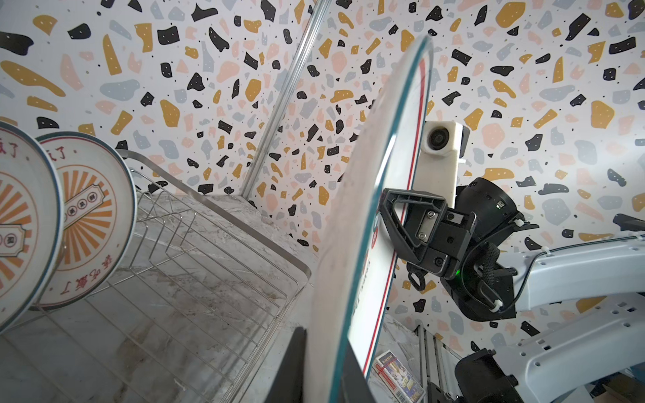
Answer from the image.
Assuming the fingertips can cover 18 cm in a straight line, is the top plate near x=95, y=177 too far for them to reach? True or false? True
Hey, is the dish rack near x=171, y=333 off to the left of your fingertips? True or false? True
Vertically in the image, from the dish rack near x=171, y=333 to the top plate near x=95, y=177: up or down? up
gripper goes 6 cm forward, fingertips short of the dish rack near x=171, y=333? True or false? True
